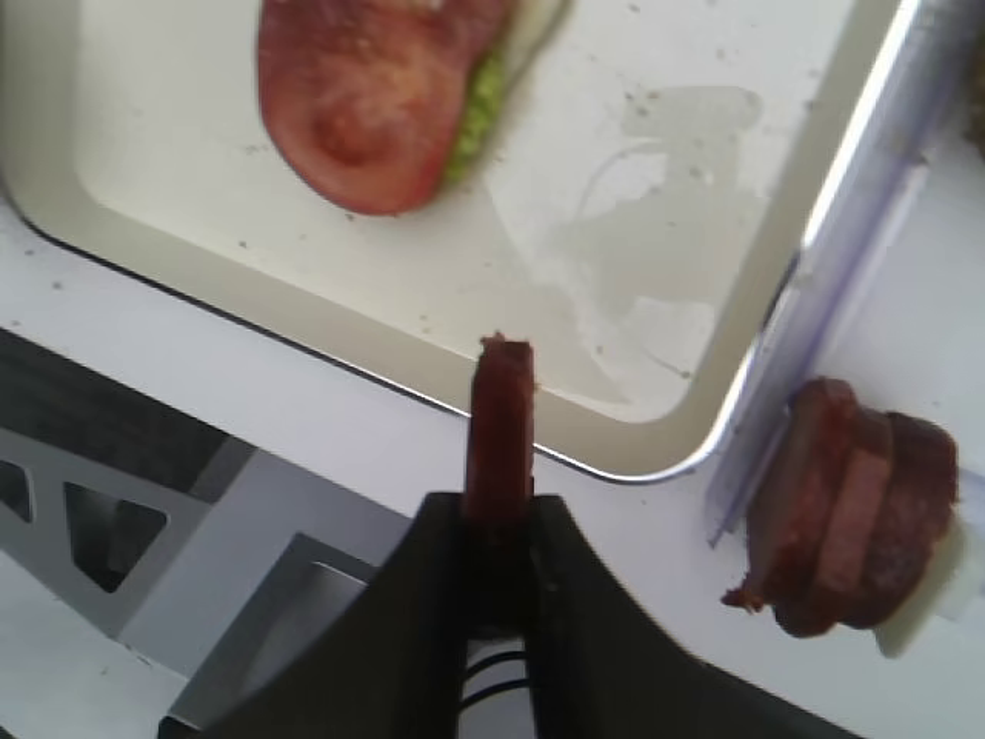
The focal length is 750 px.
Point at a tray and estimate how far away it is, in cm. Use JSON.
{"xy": [185, 248], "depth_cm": 27.2}
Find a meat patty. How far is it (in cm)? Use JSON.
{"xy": [504, 431], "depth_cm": 11.0}
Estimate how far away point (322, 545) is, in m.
0.527
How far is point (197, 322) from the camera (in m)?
0.286
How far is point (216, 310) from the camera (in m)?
0.252
